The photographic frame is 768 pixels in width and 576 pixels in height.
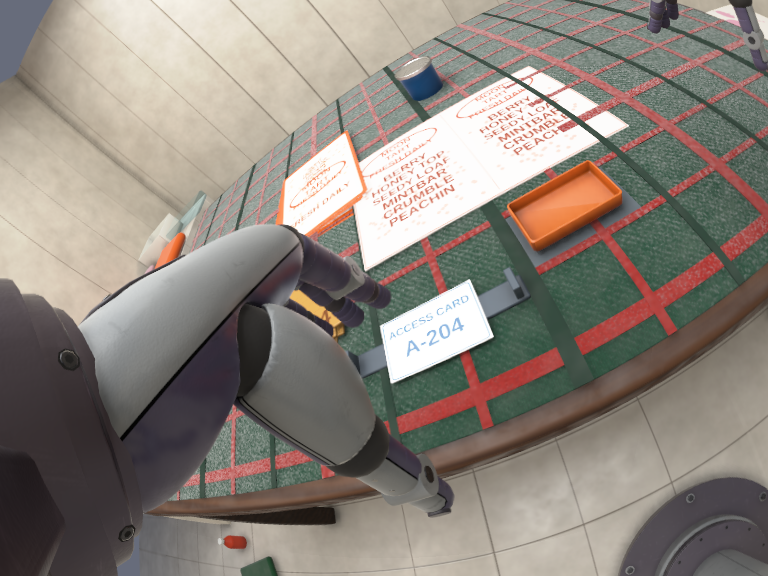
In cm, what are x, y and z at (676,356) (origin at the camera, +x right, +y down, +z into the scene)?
(29.2, 6.8, 25.1)

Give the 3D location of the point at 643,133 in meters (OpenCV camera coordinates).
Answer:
(0.394, -0.234, 0.381)

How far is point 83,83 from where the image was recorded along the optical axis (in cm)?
125.1

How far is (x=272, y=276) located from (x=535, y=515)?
3.510ft

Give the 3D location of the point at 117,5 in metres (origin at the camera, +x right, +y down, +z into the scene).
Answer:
(-1.454, -1.541, 1.004)

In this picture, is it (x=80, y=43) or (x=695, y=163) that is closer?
(x=695, y=163)

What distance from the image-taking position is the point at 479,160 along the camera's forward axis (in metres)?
0.544

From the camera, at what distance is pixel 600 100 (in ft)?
1.505

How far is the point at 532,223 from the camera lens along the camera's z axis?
418 mm

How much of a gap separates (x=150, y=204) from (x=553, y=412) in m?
2.447

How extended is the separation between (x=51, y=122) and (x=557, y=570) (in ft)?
10.529

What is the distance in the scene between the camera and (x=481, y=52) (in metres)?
0.776

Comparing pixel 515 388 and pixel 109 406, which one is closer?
pixel 109 406

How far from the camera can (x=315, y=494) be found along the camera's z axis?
0.401 meters

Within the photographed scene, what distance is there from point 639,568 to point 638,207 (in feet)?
2.992

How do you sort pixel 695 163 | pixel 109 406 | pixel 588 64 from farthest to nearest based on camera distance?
pixel 588 64
pixel 695 163
pixel 109 406

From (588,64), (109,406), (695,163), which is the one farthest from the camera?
(588,64)

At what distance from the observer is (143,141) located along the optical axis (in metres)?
1.678

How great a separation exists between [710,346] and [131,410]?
44.5 centimetres

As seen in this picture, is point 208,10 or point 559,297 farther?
point 208,10

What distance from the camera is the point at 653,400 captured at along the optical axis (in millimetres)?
753

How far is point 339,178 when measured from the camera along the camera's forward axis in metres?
0.772

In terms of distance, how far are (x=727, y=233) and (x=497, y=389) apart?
0.340m
